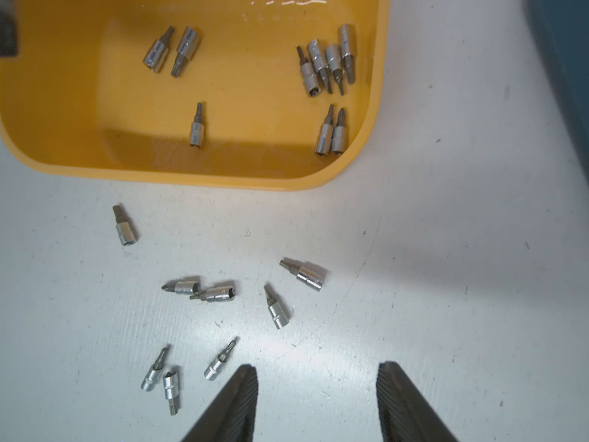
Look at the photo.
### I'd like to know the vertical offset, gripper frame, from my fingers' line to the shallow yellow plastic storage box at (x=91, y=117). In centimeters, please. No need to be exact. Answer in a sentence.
The up/down move of the end effector in its own frame that lines it up with the shallow yellow plastic storage box is 7 cm up.

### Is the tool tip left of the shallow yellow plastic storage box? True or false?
False

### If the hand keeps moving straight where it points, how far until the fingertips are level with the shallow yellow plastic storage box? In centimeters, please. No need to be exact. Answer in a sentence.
The forward offset of the shallow yellow plastic storage box from the gripper's fingertips along the approach axis is 17 cm.

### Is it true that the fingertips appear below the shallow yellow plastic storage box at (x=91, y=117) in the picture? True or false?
True.

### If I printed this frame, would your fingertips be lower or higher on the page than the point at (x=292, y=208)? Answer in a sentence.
The fingertips are lower in the frame.

